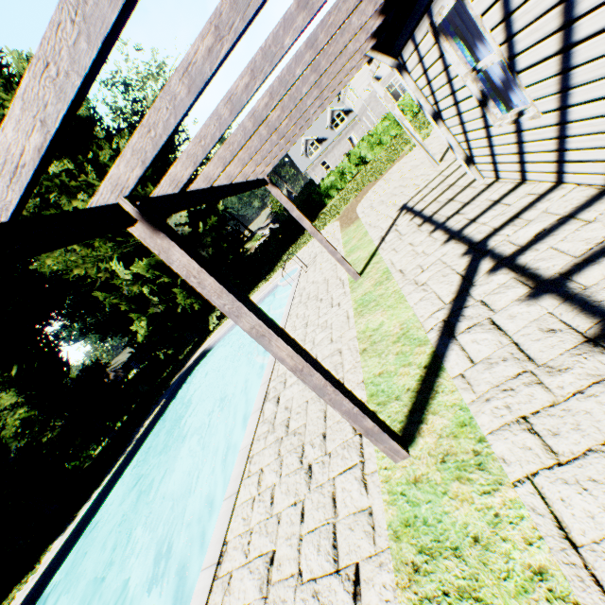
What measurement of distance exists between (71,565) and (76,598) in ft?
2.97

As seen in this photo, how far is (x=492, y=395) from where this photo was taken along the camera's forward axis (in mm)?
2516

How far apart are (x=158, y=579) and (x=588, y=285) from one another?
1273cm

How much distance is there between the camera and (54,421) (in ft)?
65.3

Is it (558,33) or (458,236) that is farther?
(458,236)

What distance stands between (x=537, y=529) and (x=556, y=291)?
2.01 m

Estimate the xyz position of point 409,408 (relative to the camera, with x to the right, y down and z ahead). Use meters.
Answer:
(1.09, 1.08, 3.08)

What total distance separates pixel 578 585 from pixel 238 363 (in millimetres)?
17984

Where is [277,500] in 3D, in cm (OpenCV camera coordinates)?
(-30, 234, 358)

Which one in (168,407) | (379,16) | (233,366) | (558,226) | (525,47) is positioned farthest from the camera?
(233,366)

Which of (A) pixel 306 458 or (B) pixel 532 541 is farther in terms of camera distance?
(A) pixel 306 458

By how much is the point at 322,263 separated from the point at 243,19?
9725 millimetres

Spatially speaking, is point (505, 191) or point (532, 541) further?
point (505, 191)

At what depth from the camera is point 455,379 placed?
2916mm

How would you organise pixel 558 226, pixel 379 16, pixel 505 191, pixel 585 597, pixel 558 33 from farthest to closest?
pixel 505 191, pixel 379 16, pixel 558 226, pixel 558 33, pixel 585 597

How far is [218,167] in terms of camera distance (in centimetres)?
339

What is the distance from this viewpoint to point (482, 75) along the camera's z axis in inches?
157

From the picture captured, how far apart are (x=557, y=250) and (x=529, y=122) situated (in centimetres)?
162

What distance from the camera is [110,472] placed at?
42.4 ft

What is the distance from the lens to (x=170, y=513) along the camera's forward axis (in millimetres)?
11531

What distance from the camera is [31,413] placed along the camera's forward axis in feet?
61.6

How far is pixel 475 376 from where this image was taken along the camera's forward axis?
2764mm

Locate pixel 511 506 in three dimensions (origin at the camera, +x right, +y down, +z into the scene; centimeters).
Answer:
(131, 128, 190)
